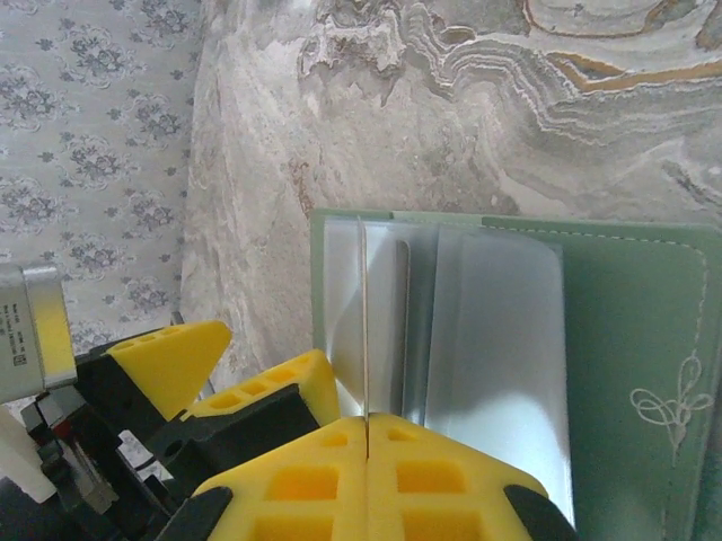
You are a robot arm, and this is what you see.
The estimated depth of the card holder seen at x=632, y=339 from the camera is 9.1 cm.
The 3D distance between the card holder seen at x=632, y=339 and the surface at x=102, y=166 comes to 57.8 cm.
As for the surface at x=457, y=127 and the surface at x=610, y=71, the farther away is the surface at x=457, y=127.
